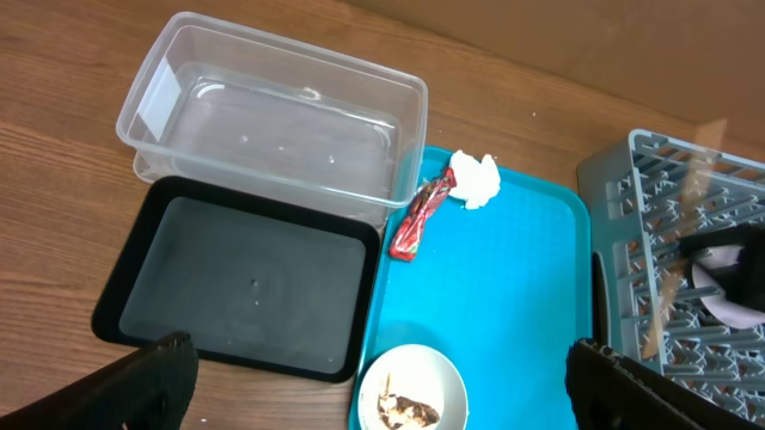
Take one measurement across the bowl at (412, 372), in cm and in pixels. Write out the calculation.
True size: about 11.4 cm
Edge pixels: (361, 386), (464, 386)
Size in pixels = 464 - 361 = 103 px
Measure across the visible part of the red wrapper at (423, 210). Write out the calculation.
True size: about 14.1 cm
Edge pixels: (397, 258), (448, 167)
Size in pixels = sqrt((448 - 397)^2 + (258 - 167)^2) = 104 px
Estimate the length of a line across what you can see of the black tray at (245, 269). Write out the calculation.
True size: about 27.2 cm
Edge pixels: (121, 254), (367, 303)
Size in pixels = sqrt((367 - 121)^2 + (303 - 254)^2) = 251 px
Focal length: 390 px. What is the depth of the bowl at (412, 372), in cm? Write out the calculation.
Depth = focal length * true size / size in pixels = 390 * 11.4 / 103 = 43.2 cm
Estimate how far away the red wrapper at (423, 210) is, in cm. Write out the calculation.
Depth = focal length * true size / size in pixels = 390 * 14.1 / 104 = 52.9 cm
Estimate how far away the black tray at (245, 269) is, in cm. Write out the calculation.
Depth = focal length * true size / size in pixels = 390 * 27.2 / 251 = 42.3 cm
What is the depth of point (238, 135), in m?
0.514
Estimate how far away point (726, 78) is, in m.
0.647
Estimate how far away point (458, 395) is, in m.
0.427
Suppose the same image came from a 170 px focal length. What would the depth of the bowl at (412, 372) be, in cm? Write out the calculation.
Depth = focal length * true size / size in pixels = 170 * 11.4 / 103 = 18.8 cm
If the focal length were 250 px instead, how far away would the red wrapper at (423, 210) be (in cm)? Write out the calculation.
Depth = focal length * true size / size in pixels = 250 * 14.1 / 104 = 33.9 cm
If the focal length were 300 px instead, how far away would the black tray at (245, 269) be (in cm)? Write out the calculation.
Depth = focal length * true size / size in pixels = 300 * 27.2 / 251 = 32.5 cm
